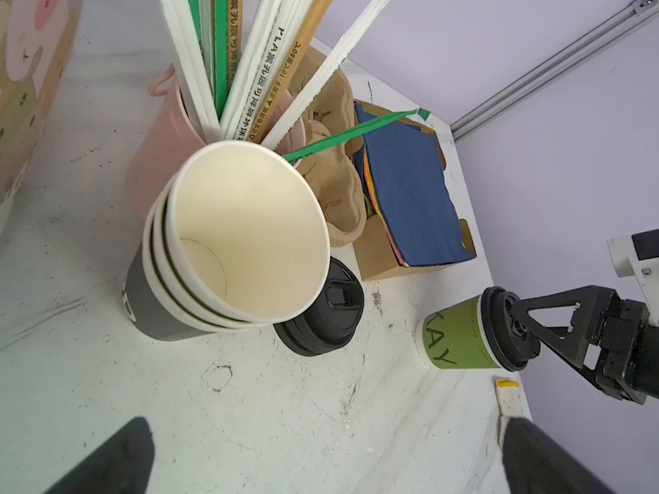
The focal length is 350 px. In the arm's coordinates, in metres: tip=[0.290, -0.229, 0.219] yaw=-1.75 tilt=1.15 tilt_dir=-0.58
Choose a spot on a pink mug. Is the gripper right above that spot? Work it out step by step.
Pink mug: at (171, 143)
Going straight down, the gripper lands at: (130, 452)
Offset right in the picture ≈ -0.042 m, after correcting for the viewing angle (in raw pixels, the point is right of the landing spot)
Offset up in the picture ≈ 0.154 m
Picture right, in the arm's axes = (cos(yaw), sin(yaw)) = (cos(-1.75), sin(-1.75)) = (-0.178, -0.984)
Picture up, in the arm's axes = (-sin(yaw), cos(yaw)) = (0.984, -0.178)
Move = offset right · picture right + offset up · picture up = -0.042 · (-0.178, -0.984) + 0.154 · (0.984, -0.178) = (0.159, 0.014) m
Target = tip + move = (0.290, -0.229) + (0.159, 0.014) = (0.449, -0.215) m
Length of the move = √(0.159² + 0.014²) = 0.160 m
Lined up (within 0.02 m)? 0.160 ≥ 0.02, so no
